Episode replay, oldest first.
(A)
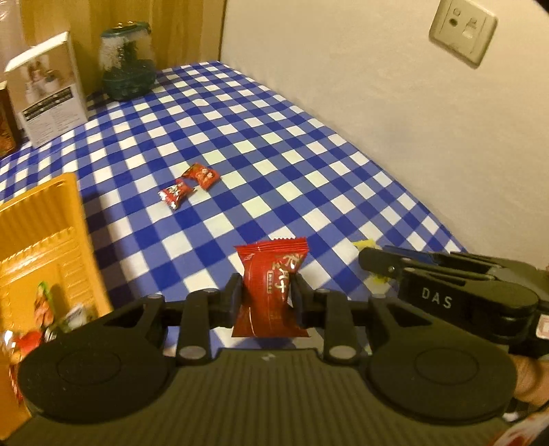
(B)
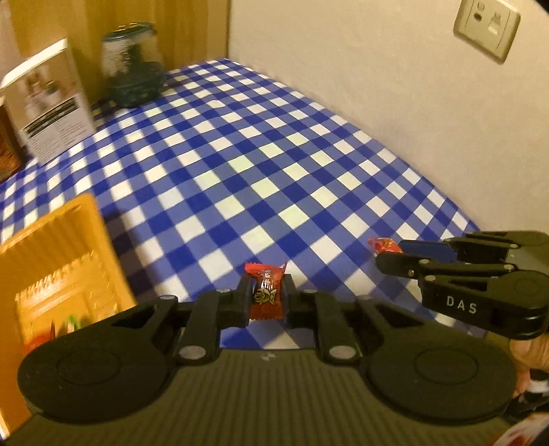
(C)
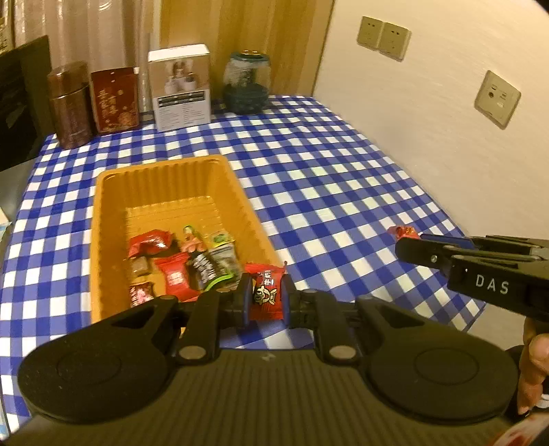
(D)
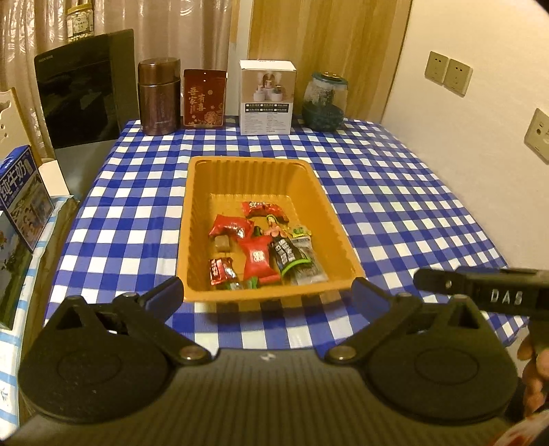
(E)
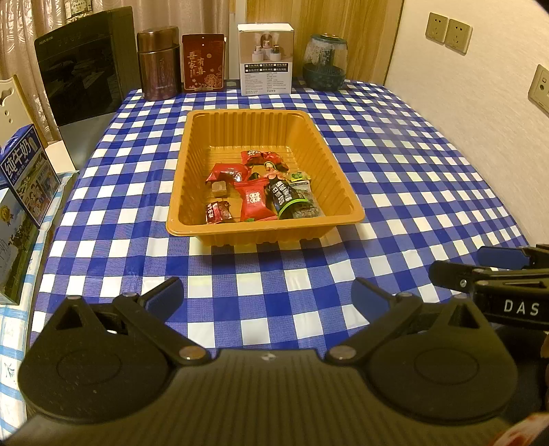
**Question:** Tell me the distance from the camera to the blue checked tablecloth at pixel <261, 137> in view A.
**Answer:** About 42.3 centimetres from the camera.

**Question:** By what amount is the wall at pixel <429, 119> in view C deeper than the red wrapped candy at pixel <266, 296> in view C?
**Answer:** The gap is 33.9 centimetres.

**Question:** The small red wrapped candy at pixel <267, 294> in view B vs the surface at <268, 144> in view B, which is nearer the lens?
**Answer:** The small red wrapped candy at pixel <267, 294> in view B is closer to the camera.

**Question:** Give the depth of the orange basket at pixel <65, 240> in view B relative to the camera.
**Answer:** Somewhere near 22.9 centimetres.

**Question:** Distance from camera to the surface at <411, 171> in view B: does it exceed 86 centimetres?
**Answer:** no

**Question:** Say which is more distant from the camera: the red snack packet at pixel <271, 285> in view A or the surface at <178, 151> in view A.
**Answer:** The farther one is the surface at <178, 151> in view A.

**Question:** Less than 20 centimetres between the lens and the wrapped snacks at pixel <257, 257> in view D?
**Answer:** no

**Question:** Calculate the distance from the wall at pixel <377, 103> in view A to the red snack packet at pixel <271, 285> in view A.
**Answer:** About 37.5 centimetres.

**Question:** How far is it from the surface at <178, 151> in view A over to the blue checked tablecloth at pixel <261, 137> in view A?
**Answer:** The distance is about 14.1 centimetres.

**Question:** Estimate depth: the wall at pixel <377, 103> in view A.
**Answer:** Close to 37.3 centimetres.

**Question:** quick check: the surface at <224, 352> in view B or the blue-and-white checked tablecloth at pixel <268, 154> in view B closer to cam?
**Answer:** The surface at <224, 352> in view B is closer to the camera.

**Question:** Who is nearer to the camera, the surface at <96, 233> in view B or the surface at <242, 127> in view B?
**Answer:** Looks like the surface at <96, 233> in view B.

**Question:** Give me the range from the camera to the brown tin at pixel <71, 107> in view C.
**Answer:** Looks like 41.1 centimetres.

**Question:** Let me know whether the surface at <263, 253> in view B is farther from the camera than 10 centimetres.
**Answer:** yes

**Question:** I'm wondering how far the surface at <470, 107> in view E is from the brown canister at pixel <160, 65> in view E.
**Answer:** Somewhere around 80.0 centimetres.

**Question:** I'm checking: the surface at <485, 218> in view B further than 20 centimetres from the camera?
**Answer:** yes

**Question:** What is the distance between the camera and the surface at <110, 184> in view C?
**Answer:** Looks like 34.3 centimetres.

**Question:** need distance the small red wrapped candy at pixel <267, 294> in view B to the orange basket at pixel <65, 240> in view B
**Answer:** My estimate is 25.3 centimetres.

